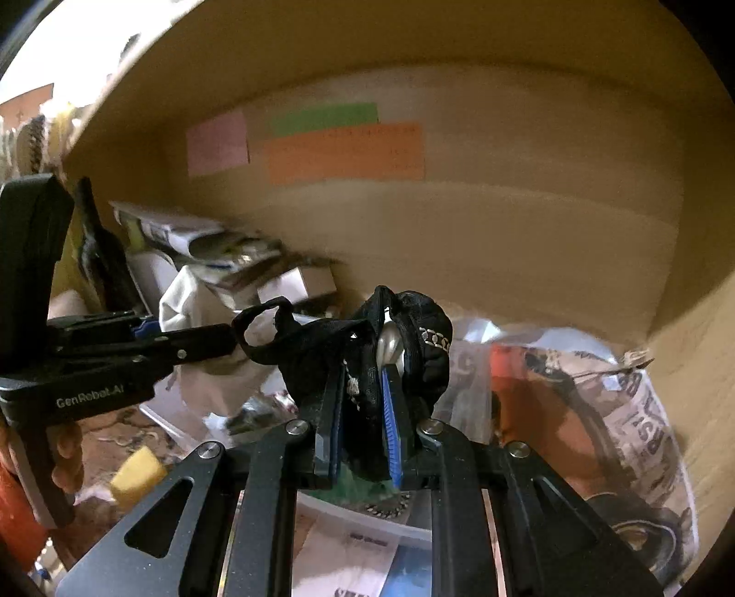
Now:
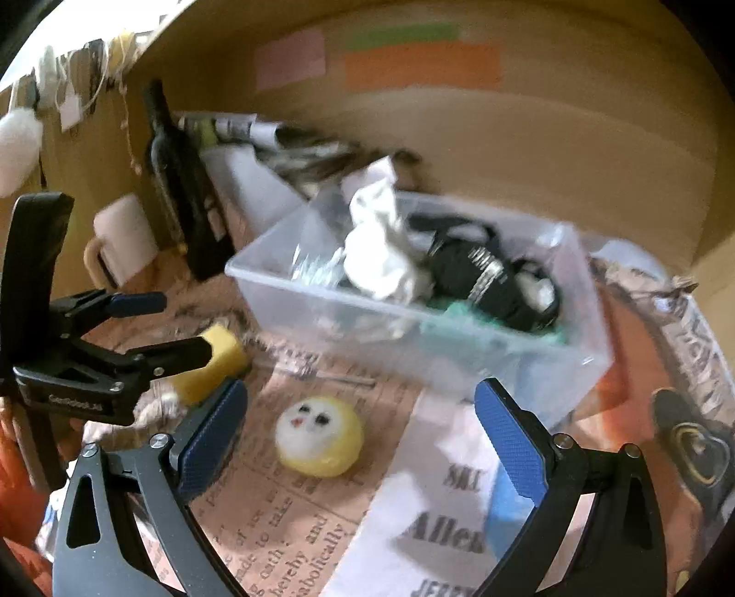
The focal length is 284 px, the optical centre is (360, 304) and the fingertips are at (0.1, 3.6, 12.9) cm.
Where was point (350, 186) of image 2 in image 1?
[266, 296]
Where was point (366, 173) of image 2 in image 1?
[280, 283]
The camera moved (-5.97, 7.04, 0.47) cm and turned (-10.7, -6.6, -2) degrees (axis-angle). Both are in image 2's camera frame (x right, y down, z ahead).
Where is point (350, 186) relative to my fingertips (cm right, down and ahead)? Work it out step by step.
In image 1: (266, 296)
Lens distortion: too large to triangulate
Depth by eye ≈ 32.7 cm
Right of the camera ≈ -1.3 cm
Down from the camera ≈ -14.4 cm
Offset = (right, down, depth) - fingertips = (-1.3, -14.4, 32.7) - (0.1, 3.6, 12.9) = (-1.4, -18.0, 19.8) cm
Would closing now pinch that exact spot? no
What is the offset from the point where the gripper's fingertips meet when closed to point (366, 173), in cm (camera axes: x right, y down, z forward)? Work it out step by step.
In image 1: (280, 283)
Lens distortion: too large to triangulate
Depth by eye ≈ 31.0 cm
Right of the camera ≈ 0.7 cm
Down from the camera ≈ -15.4 cm
Offset = (right, down, depth) - fingertips = (0.7, -15.4, 31.0) - (0.1, 3.6, 12.9) = (0.6, -19.0, 18.1) cm
Would closing now pinch that exact spot? no
